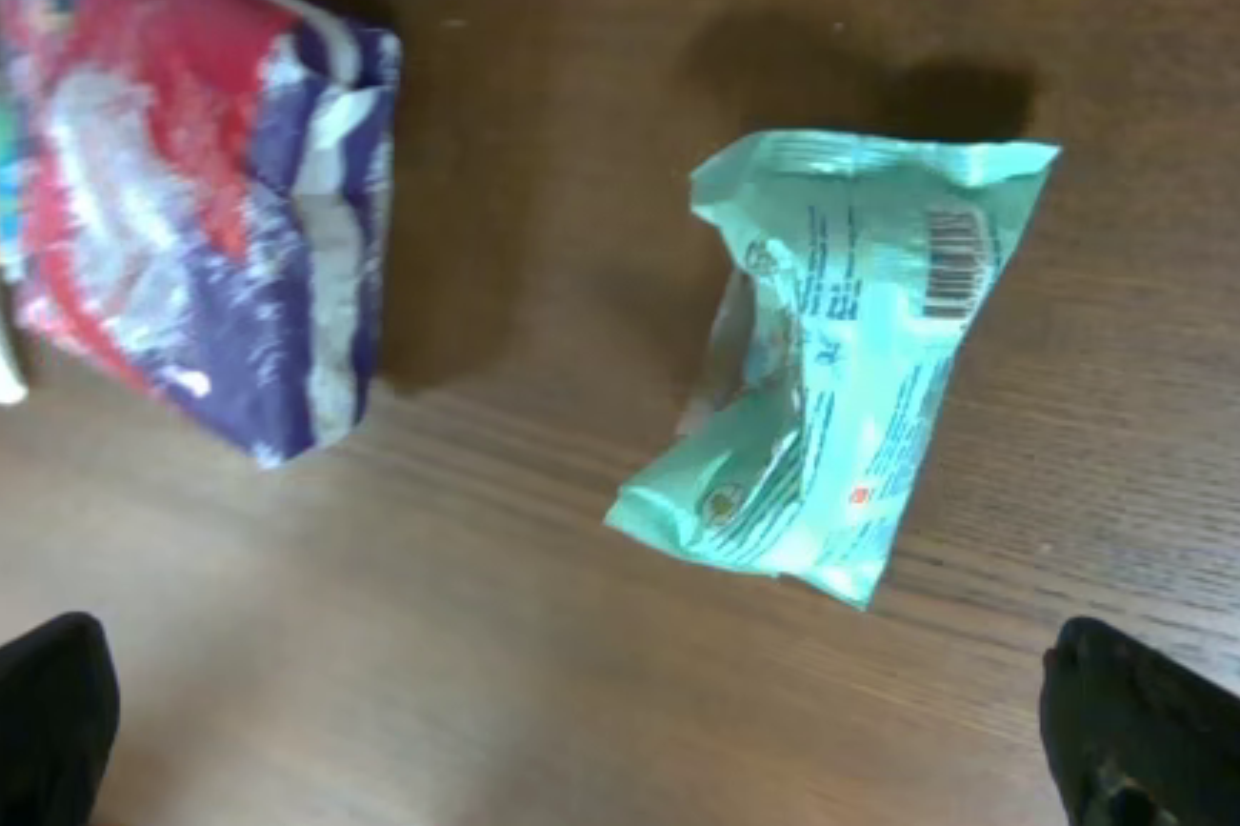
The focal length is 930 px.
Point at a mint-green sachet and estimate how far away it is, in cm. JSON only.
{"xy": [872, 227], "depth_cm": 17.8}
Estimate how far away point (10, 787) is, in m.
0.079
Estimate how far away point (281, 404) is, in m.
0.278
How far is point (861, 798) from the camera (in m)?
0.281
